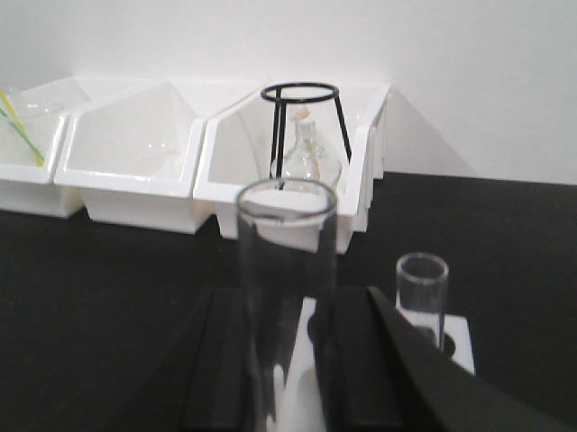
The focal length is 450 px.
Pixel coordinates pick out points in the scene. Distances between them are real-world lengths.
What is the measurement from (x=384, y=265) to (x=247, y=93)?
0.314m

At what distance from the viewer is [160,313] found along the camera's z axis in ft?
1.163

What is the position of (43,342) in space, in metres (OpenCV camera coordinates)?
(-0.179, 0.104, 0.332)

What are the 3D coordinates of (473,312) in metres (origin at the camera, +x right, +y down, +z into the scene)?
(0.141, 0.085, 0.342)

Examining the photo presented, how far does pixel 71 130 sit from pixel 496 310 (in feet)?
1.428

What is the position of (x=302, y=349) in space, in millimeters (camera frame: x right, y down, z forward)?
(3, 35, 106)

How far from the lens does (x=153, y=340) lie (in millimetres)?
328

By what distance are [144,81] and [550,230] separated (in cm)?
54.0

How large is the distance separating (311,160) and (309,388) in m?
0.392

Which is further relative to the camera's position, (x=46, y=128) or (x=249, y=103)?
(x=46, y=128)

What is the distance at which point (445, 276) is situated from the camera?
0.133 meters

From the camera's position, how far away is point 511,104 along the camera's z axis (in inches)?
20.50

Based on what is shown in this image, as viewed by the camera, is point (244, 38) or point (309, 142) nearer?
point (309, 142)

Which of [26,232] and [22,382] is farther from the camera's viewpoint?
[26,232]

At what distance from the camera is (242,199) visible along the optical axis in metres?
0.103

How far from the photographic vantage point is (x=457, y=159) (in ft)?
1.854

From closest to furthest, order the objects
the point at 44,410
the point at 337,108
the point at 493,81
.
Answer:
the point at 44,410 → the point at 337,108 → the point at 493,81

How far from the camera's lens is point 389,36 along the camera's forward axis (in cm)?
52.7

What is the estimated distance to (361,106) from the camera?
1.808ft

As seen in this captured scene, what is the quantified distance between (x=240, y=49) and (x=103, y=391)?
1.444ft

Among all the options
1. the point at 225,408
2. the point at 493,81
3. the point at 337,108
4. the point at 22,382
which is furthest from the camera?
the point at 493,81

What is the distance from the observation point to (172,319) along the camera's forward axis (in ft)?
1.143

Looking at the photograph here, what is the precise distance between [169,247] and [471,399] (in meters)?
0.402
